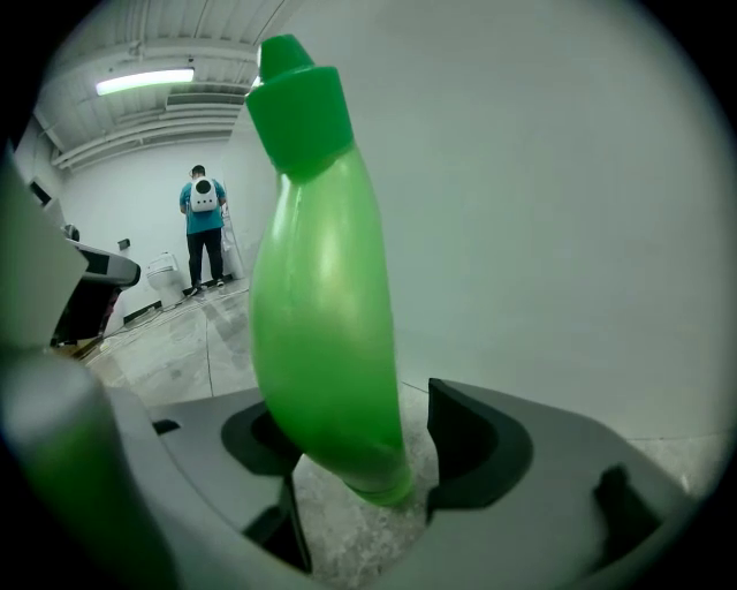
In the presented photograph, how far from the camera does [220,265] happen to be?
6.189 ft

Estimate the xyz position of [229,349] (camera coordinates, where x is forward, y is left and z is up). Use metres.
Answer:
(0.330, 0.332, -0.131)

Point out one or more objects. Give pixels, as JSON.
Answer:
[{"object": "green cap", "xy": [294, 98]}]

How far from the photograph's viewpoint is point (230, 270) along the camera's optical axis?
6.761 ft

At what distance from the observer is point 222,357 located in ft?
0.986

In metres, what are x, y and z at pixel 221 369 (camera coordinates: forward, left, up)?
(0.266, 0.299, -0.150)

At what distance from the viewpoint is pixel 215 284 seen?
1.852 meters

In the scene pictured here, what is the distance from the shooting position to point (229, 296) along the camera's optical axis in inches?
35.75

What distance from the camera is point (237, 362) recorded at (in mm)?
287

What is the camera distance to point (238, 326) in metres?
0.446

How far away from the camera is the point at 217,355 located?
1.016ft
